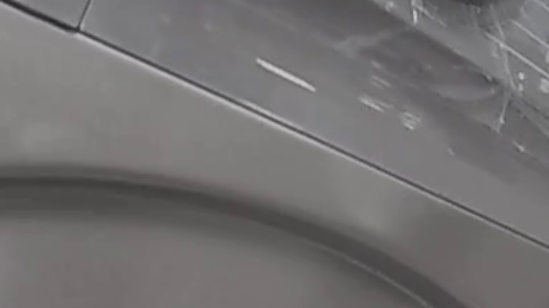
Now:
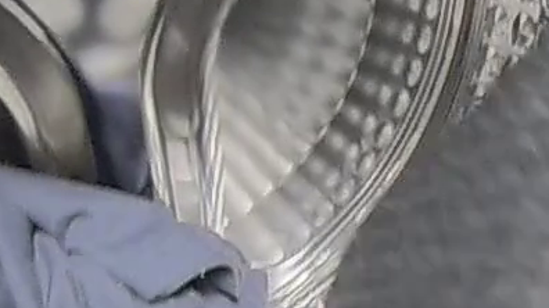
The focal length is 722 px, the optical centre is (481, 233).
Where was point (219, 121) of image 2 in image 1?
out of view
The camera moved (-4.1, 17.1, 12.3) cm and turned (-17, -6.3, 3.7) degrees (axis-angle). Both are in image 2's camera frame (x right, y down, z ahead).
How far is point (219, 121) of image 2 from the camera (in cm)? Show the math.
In image 1: out of view, so can't triangulate
Depth ~ 42.3 cm
